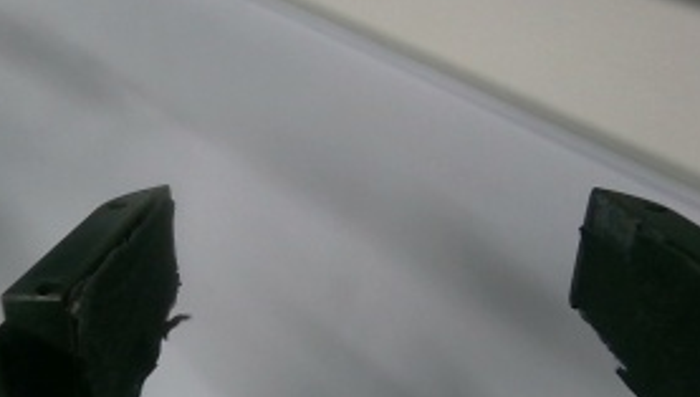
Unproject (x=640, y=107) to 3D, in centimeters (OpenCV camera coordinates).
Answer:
(10.9, -3.4, 21.2)

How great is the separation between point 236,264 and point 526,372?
0.11m

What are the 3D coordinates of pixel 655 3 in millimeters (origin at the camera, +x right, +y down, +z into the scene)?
(130, -83, 240)

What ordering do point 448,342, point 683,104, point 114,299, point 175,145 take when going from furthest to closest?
1. point 175,145
2. point 683,104
3. point 448,342
4. point 114,299

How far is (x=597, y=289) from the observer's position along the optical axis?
96 mm

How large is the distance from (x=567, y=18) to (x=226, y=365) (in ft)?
0.65

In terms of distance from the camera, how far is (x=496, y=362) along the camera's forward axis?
179 mm

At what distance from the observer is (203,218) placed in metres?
0.21

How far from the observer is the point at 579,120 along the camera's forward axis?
0.695ft

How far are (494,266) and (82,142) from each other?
183mm

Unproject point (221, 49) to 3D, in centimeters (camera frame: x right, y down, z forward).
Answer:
(-6.3, -7.3, 26.5)

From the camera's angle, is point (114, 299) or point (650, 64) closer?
point (114, 299)

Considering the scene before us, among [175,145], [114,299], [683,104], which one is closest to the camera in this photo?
[114,299]

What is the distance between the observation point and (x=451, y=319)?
18.7cm

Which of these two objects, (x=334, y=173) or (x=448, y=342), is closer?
(x=448, y=342)

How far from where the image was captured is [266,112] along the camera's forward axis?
0.24m

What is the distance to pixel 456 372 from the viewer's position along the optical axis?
178 mm

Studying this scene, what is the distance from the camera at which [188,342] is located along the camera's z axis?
18.9 centimetres

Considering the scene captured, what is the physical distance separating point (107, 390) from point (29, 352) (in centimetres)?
1.2

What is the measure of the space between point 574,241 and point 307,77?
0.13 metres

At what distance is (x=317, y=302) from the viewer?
0.19 metres

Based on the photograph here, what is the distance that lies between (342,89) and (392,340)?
0.12 m

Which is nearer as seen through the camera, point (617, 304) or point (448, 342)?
point (617, 304)
